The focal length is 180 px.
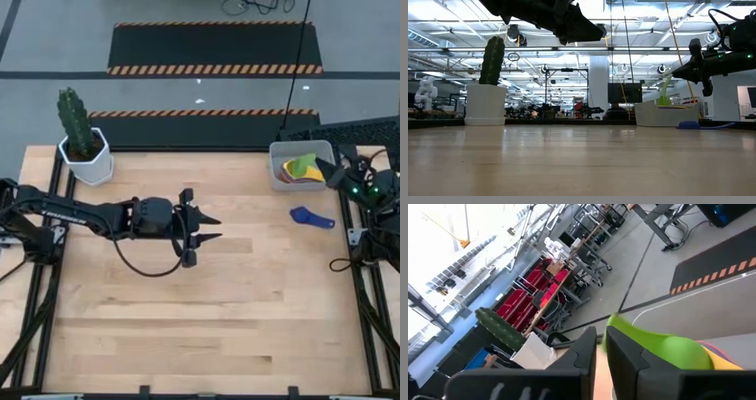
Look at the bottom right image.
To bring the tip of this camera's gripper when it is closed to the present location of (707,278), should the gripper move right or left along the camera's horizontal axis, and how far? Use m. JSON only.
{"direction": "right", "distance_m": 1.048}

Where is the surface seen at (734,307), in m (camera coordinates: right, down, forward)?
(0.164, 0.005, 0.187)

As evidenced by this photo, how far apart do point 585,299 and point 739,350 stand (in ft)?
12.579

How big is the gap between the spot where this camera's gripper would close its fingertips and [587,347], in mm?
36

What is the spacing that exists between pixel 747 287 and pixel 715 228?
221.9 centimetres

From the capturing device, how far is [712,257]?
1580 millimetres

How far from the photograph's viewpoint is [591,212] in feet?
17.198

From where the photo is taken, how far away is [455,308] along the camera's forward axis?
4.268 m

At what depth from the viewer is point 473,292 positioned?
14.465 feet

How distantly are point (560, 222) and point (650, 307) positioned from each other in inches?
162.41

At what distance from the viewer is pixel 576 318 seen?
371.8 centimetres

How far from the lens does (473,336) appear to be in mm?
3871

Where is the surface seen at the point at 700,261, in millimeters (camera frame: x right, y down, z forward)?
(1136, -393, 1685)

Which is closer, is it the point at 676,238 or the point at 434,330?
the point at 676,238

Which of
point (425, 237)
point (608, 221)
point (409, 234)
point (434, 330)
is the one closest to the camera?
point (409, 234)

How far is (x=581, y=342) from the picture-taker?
3.20 inches

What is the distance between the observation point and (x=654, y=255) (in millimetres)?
2630

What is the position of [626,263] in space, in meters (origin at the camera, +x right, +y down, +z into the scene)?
(0.857, -0.777, 3.454)

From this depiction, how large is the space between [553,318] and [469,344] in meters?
1.880

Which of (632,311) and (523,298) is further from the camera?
(523,298)

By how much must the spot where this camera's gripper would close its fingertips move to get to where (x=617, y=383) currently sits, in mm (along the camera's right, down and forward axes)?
(6, 20, -27)

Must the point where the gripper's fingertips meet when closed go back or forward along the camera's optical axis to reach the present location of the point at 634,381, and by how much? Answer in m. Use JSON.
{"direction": "back", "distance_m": 0.048}

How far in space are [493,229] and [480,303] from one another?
6.210 feet

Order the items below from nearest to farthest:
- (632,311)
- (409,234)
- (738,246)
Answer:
(738,246)
(632,311)
(409,234)

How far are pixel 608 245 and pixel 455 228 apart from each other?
3848mm

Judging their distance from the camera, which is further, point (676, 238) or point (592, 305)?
point (592, 305)

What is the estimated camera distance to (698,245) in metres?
1.879
